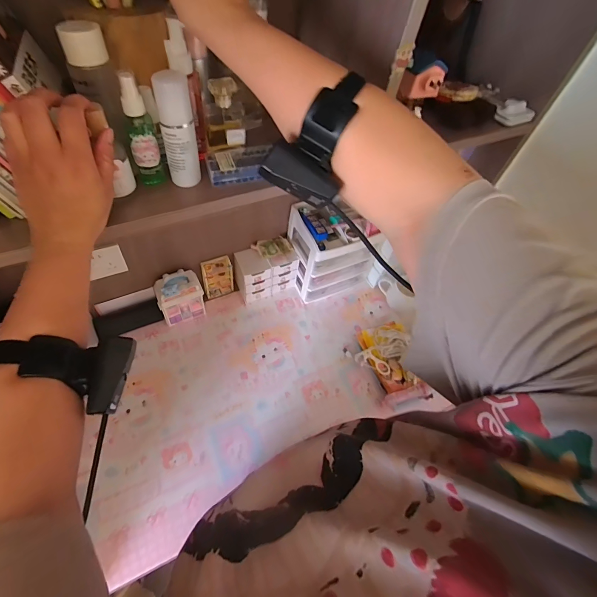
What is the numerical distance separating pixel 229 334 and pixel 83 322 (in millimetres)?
563

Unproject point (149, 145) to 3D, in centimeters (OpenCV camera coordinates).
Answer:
(-17.7, -18.2, 35.7)

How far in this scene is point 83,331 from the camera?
303mm

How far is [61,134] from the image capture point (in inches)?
10.48

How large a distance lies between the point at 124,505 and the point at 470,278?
0.728m

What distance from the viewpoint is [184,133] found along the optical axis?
0.347 meters

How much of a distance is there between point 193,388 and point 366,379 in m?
0.419

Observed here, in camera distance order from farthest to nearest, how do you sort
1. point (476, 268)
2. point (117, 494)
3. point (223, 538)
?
point (117, 494)
point (223, 538)
point (476, 268)

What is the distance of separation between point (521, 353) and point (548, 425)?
0.123 ft

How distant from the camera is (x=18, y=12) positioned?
33.8 centimetres

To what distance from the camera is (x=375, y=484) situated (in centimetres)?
25.9

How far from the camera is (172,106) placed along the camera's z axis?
0.328 meters

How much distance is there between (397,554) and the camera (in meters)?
0.197

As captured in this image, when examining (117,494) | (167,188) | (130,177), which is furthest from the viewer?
(117,494)

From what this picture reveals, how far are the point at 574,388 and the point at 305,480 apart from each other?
0.201 m

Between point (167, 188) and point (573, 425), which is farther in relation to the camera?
point (167, 188)

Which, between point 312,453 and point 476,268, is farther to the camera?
point 312,453

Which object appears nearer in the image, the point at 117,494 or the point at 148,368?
the point at 117,494

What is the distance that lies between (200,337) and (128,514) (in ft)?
1.260

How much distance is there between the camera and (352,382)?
84.6 cm

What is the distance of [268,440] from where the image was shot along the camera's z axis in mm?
744

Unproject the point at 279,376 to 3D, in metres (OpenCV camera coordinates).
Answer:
(-0.054, 0.185, 0.816)

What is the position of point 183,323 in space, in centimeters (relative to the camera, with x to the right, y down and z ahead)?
(-31.4, 6.3, 85.2)
